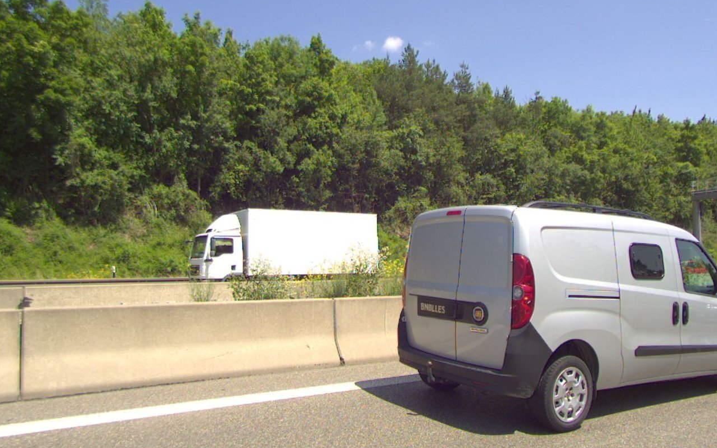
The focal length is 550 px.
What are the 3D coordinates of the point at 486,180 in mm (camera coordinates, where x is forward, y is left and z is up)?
(49989, -11463, 3729)

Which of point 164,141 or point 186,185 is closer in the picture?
point 164,141

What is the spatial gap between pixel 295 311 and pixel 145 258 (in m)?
26.1

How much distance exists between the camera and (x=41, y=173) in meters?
32.2

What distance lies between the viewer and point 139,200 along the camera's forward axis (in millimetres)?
34407

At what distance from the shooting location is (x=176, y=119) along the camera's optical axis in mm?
35229

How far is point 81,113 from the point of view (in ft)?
115

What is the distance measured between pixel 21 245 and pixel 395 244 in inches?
1134

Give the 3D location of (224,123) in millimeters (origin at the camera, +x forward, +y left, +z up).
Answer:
(36434, 8859, 6324)

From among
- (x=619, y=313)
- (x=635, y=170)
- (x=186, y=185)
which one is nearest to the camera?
(x=619, y=313)

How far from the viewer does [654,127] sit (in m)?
69.4

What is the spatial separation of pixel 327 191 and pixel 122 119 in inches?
556

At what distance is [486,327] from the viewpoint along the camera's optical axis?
442cm

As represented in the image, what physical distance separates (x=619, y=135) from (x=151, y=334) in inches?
2762

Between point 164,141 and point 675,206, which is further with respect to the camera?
point 675,206

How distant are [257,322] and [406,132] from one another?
38472 millimetres

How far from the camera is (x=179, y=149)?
36315 mm

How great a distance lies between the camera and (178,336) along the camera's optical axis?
19.9 feet

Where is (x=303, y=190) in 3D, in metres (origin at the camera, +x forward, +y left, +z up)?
(40.70, 4.07, 2.31)

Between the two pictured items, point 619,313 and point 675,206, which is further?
point 675,206

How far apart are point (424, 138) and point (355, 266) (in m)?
38.9

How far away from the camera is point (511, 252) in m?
4.42

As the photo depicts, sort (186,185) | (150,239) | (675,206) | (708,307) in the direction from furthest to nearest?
1. (675,206)
2. (186,185)
3. (150,239)
4. (708,307)
